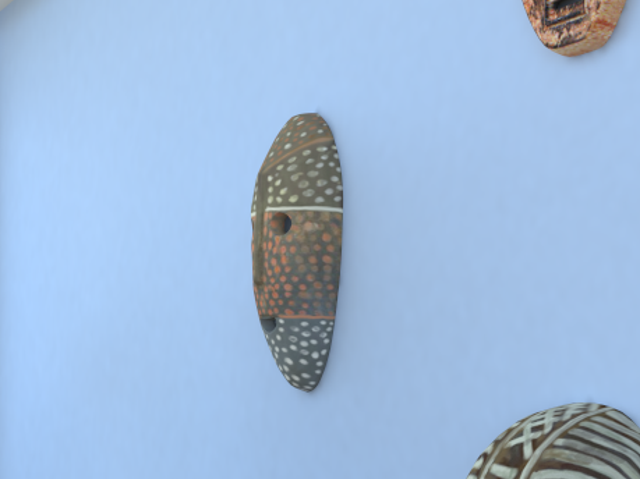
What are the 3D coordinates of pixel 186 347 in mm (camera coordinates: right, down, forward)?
(-311, 251, 2868)

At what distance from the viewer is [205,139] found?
283cm

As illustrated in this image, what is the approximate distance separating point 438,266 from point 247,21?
90cm

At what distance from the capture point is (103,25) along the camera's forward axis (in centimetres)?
344

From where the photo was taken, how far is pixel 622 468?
155 centimetres

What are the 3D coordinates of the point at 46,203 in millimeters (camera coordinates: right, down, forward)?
(-834, -107, 3799)

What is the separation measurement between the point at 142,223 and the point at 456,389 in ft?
4.49

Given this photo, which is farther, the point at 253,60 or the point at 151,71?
the point at 151,71

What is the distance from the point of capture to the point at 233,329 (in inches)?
105

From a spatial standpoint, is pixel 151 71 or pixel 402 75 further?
pixel 151 71

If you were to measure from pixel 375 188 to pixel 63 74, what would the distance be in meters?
1.79

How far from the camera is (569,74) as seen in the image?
178 centimetres

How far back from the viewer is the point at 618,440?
5.19 ft

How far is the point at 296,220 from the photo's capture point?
2.29 meters

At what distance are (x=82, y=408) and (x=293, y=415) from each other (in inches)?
47.3

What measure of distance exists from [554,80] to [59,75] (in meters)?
2.26

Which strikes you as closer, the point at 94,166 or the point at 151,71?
the point at 151,71

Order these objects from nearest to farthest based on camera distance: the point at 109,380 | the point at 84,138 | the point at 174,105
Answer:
the point at 174,105
the point at 109,380
the point at 84,138

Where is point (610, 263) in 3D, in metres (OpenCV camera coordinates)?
(0.40, 0.03, 1.68)

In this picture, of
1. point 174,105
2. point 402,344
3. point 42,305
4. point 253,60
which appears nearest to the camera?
point 402,344

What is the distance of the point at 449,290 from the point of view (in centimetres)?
200

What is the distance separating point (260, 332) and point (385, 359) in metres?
0.47

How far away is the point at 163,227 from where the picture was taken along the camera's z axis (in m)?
3.02
